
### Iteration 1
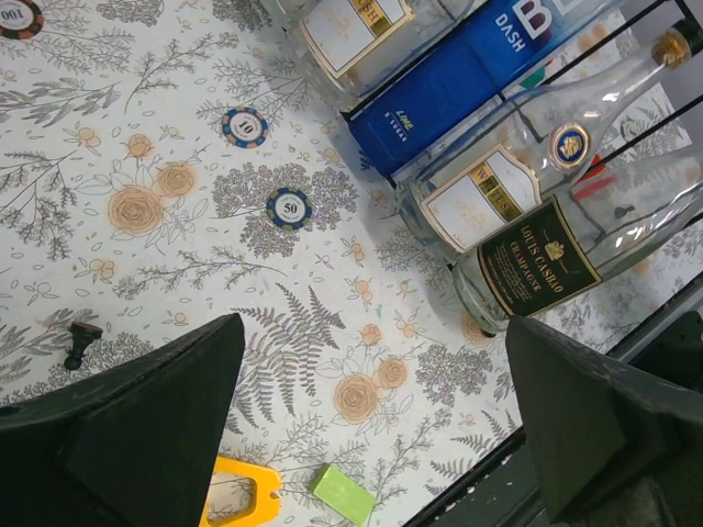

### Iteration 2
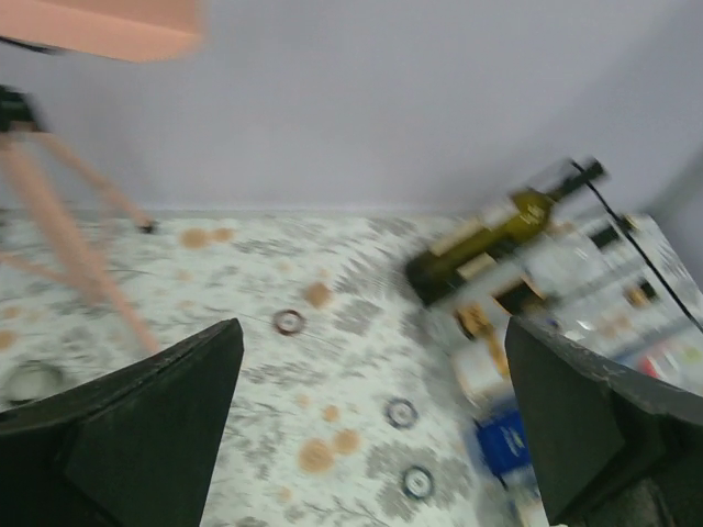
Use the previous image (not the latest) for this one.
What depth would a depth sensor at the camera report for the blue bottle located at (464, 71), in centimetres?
About 37.9 centimeters.

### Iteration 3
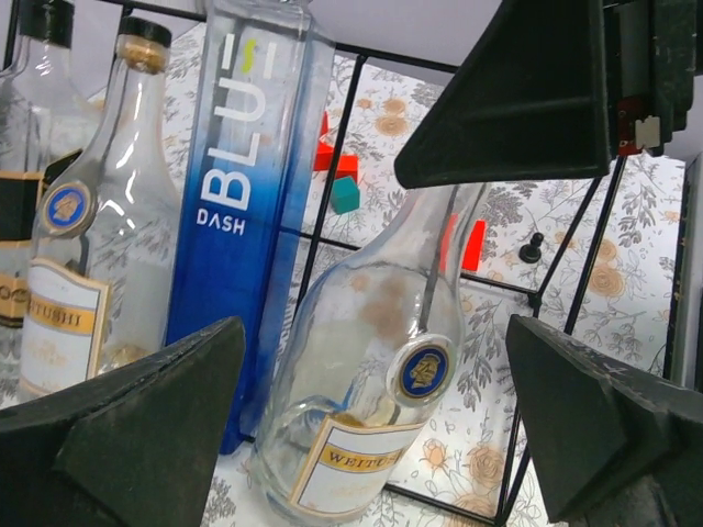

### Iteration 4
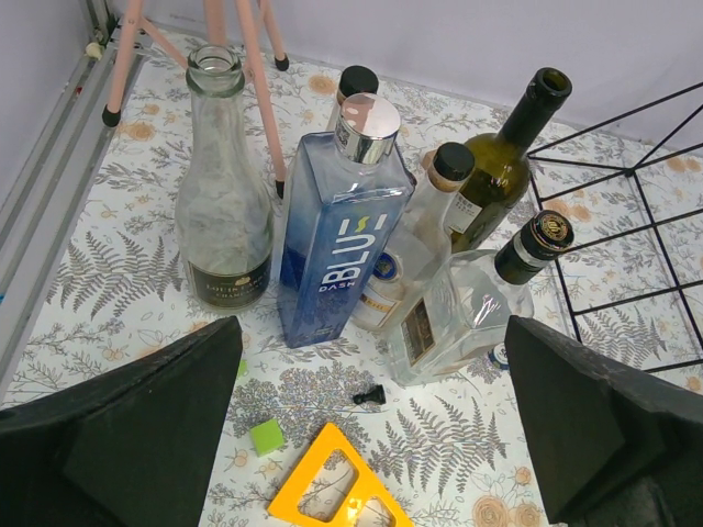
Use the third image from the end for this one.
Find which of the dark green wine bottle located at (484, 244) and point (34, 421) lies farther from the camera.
The dark green wine bottle located at (484, 244).
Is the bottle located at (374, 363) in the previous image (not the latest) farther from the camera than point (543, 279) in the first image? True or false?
False.
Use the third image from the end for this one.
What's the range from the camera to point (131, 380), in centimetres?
About 9.3 centimeters.
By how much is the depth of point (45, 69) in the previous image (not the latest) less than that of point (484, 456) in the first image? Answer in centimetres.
11.6 centimeters.
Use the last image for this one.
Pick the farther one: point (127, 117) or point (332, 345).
Point (127, 117).
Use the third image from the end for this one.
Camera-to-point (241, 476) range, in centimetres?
About 52.5 centimeters.
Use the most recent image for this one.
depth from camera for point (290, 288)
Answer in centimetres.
About 41.3 centimeters.
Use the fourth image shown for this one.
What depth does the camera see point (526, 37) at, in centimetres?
About 66.0 centimeters.
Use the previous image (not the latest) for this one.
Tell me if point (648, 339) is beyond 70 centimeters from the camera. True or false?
False.
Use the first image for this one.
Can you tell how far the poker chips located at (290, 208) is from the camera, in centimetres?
About 42.6 centimeters.
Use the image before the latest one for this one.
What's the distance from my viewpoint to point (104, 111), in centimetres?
About 30.2 centimeters.
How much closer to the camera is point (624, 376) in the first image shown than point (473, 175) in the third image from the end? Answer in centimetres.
67.4 centimeters.
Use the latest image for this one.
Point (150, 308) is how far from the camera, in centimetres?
About 49.8 centimeters.
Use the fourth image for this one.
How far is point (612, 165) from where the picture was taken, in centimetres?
About 74.0 centimeters.
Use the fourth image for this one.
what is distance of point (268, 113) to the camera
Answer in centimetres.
About 51.2 centimeters.
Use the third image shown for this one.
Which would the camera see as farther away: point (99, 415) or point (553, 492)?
Point (553, 492).
